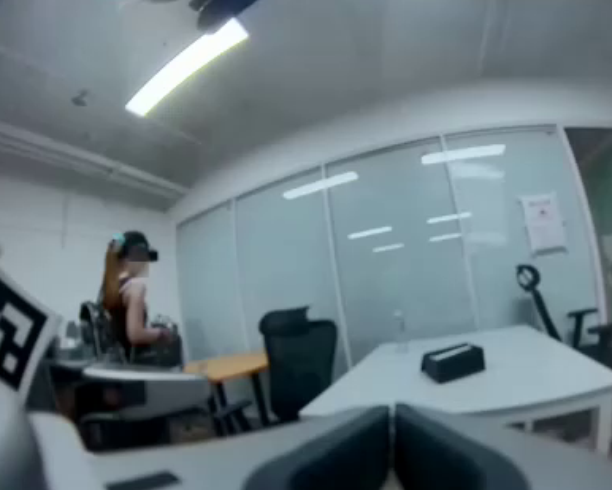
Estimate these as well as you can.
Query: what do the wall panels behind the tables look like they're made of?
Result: They look like frosted glass.
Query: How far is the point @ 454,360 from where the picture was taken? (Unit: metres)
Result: About 0.63 m.
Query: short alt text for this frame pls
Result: Gripper view of an office with a seated person
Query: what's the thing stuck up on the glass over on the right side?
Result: a white paper sign
